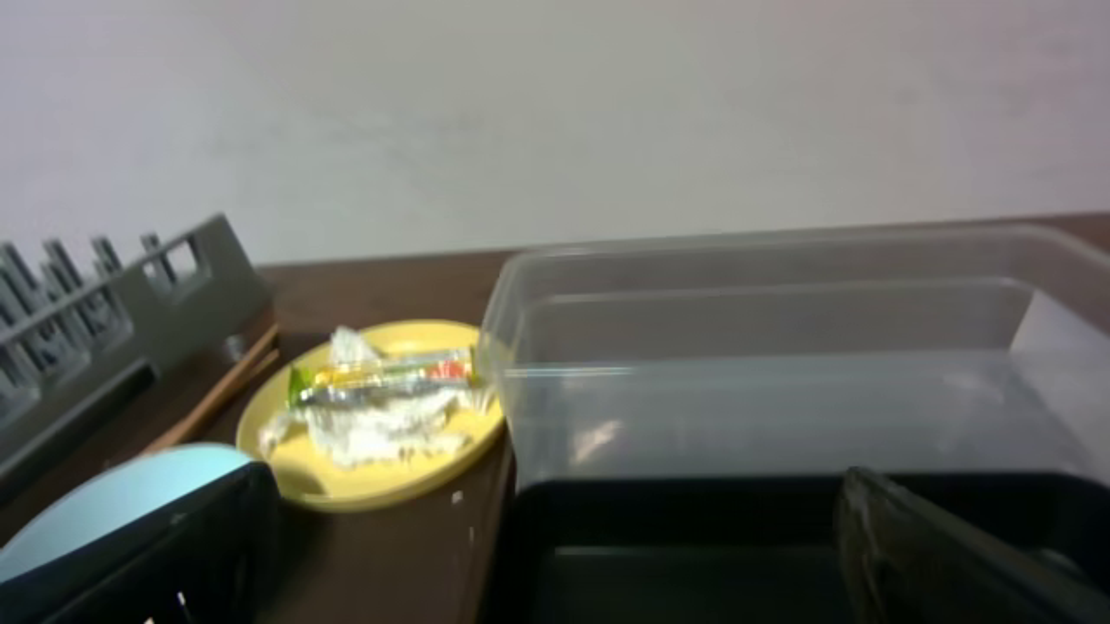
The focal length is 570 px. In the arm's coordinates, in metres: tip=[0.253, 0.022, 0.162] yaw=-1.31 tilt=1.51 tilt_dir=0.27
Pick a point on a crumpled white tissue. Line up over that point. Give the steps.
Crumpled white tissue: at (375, 432)
Where the gripper would land: below the image
Offset right in the image ≈ -0.135 m
Offset up in the image ≈ 0.210 m
Image right, in the arm's axes = (cos(yaw), sin(yaw)) = (cos(-1.31), sin(-1.31)) = (0.258, -0.966)
Image up, in the arm's axes = (-sin(yaw), cos(yaw)) = (0.966, 0.258)
Move = offset right * image right + offset up * image up = -0.135 * (0.258, -0.966) + 0.210 * (0.966, 0.258) = (0.168, 0.185) m
Goal = tip + move = (0.253, 0.022) + (0.168, 0.185) = (0.421, 0.207) m
Length of the move = sqrt(0.168^2 + 0.185^2) = 0.250 m
Lined up to begin with (within 0.02 m)? 0.250 >= 0.02, so no
